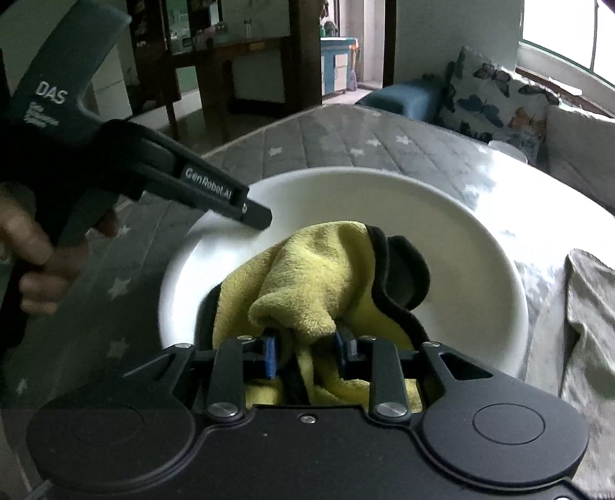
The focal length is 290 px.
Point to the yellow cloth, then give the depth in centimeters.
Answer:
(307, 277), 13.0 centimeters

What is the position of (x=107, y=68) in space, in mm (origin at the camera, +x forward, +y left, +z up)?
(2367, 2536, 2355)

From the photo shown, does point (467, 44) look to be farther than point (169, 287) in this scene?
Yes

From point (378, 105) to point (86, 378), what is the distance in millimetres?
1181

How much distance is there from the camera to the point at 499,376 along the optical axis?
0.06 meters

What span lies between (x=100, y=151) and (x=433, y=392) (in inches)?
5.68

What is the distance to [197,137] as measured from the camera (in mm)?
2150

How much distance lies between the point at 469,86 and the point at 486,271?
147.3cm

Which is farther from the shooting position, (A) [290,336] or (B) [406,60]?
(B) [406,60]

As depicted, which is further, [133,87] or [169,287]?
[133,87]

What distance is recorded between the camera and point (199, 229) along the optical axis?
0.19m

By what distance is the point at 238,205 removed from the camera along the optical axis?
0.15m

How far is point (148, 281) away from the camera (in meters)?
0.21

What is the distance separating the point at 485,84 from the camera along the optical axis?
1.06 meters

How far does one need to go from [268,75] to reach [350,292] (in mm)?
2511

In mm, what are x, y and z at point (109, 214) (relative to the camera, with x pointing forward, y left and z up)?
(128, 108, 22)

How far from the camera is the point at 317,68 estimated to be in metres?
2.03

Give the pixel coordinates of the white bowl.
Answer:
(480, 246)

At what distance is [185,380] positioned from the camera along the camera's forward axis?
70 mm
